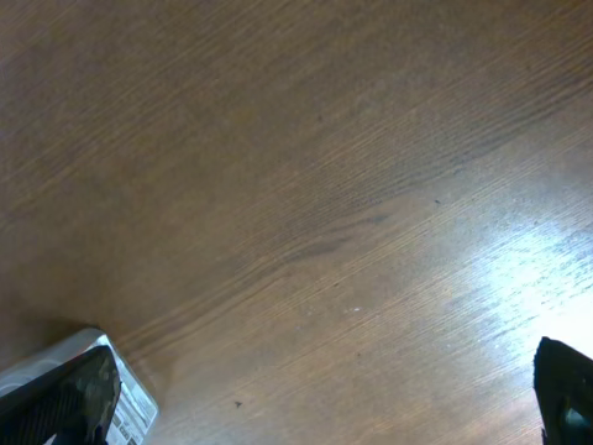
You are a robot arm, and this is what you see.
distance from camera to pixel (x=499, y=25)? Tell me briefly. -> Around 30.5 cm.
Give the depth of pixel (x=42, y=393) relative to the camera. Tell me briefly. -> Somewhere near 7.7 cm.
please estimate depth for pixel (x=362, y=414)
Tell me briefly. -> Close to 38.1 cm.
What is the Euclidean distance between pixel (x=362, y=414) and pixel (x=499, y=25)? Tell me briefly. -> Roughly 36.0 cm in a straight line.
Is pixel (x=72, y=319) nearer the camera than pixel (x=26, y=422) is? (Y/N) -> N
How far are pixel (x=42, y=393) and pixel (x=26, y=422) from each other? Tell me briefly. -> 1.5 cm
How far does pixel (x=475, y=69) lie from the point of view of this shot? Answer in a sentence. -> The camera is 31.2 cm from pixel (x=475, y=69).
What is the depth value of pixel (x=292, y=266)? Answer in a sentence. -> That's 35.4 cm.
